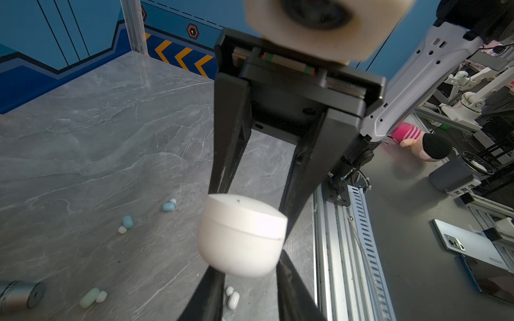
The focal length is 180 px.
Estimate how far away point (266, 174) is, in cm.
45.2
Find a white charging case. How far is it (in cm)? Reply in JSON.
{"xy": [241, 229], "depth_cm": 6.6}
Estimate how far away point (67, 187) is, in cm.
32.3
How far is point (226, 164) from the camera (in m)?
0.107
